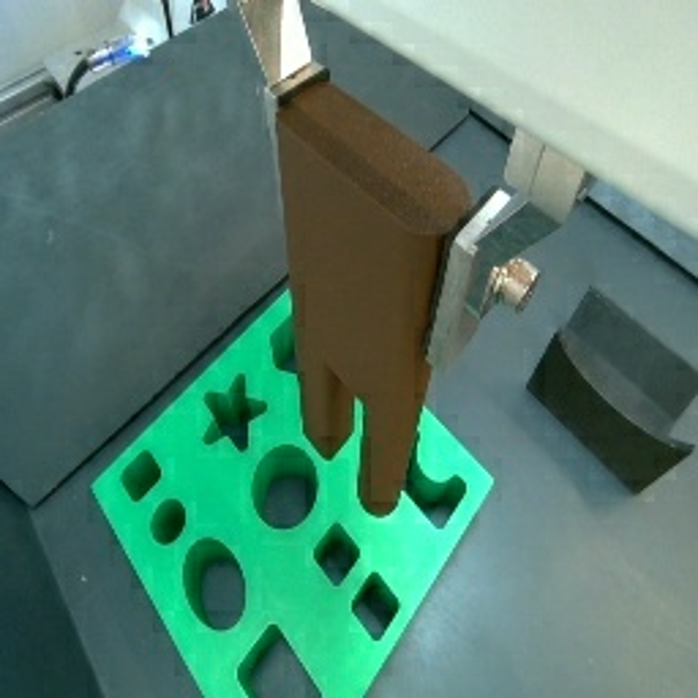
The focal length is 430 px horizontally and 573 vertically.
- i need the depth for the spot at x=47, y=184
- 361 mm
- Find the distance between the spot at x=44, y=448 and the camera.
- 375 mm
- If you stretched a string from the spot at x=47, y=184 straight to the spot at x=282, y=151, how long would it be?
- 332 mm
- Which object, the spot at x=244, y=443 or the spot at x=282, y=151, has more distance to the camera?
- the spot at x=244, y=443
- Could you estimate how far the spot at x=233, y=257 is from the camera?
- 454 mm
- Of the spot at x=28, y=58 and the spot at x=533, y=189, which one is farther from the camera?
- the spot at x=28, y=58
